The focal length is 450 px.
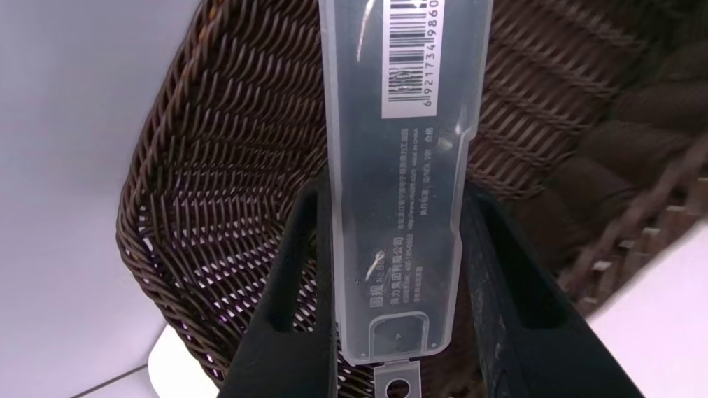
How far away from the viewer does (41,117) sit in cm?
18.9

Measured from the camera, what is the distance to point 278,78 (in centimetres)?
24.3

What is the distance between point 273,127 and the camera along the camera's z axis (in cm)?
26.9

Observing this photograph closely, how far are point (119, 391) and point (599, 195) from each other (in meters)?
0.442

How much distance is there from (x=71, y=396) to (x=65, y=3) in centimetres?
35.4

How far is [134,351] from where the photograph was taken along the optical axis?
41.1 cm

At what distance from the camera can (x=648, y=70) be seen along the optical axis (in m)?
0.197

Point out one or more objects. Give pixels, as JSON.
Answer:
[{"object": "clear plastic case", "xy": [403, 165]}]

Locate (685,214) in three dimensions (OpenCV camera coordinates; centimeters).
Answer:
(9.6, 0.4, 12.7)

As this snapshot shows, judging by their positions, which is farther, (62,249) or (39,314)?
(39,314)

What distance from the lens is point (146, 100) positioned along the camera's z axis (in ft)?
0.720

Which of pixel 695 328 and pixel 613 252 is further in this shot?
pixel 695 328

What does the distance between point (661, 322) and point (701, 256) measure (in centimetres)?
3.7

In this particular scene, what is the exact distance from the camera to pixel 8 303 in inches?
9.93

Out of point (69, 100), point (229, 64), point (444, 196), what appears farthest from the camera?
point (229, 64)

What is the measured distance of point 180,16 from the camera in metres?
0.200

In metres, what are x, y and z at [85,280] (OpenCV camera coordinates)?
(-0.171, 0.052, 0.287)

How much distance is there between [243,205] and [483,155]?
15.3 centimetres
